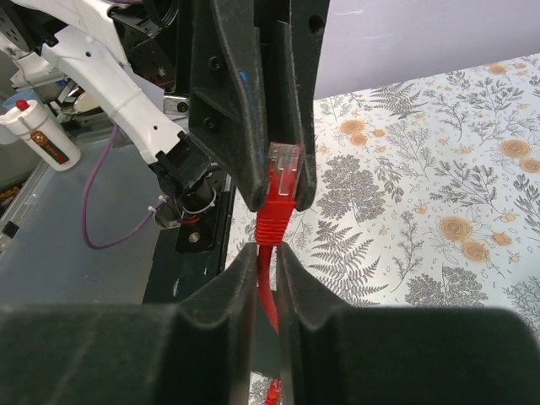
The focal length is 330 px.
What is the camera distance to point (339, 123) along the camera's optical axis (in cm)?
65.8

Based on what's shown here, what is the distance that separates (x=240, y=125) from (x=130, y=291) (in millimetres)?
487

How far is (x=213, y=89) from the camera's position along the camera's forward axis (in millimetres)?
161

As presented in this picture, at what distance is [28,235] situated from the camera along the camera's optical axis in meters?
0.708

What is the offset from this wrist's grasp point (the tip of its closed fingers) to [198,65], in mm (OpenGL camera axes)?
(-33, 86, -7)

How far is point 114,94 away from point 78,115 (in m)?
0.624

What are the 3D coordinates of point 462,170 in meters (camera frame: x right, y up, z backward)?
(0.298, 0.055, -0.508)

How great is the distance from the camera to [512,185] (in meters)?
0.469

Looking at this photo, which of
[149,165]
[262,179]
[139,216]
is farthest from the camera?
[139,216]

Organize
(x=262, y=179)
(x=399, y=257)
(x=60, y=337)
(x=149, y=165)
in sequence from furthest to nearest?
(x=149, y=165) > (x=399, y=257) > (x=262, y=179) > (x=60, y=337)

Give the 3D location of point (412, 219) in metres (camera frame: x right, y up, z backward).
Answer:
(0.206, -0.020, -0.479)

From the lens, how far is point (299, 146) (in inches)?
4.68

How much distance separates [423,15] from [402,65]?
0.327ft

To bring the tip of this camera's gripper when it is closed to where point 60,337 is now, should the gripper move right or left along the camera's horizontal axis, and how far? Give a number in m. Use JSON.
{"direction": "left", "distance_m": 0.020}

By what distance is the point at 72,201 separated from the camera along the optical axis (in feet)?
2.439

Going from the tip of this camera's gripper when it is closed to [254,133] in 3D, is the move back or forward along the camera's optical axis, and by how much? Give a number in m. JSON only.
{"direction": "back", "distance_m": 0.027}

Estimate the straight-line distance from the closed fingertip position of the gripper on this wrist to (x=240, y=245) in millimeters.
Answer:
389

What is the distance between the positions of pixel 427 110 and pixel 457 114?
0.172ft

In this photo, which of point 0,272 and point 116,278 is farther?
point 0,272

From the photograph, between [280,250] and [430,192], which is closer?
[280,250]

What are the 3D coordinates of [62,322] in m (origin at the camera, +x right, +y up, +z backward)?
(-0.021, -0.012, -0.034)

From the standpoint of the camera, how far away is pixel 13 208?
2.534 ft

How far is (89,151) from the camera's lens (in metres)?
0.863

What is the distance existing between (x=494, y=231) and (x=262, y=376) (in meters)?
0.352

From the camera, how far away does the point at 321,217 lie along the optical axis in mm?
525

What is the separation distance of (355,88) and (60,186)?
29.11 inches

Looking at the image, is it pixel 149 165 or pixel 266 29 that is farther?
pixel 149 165
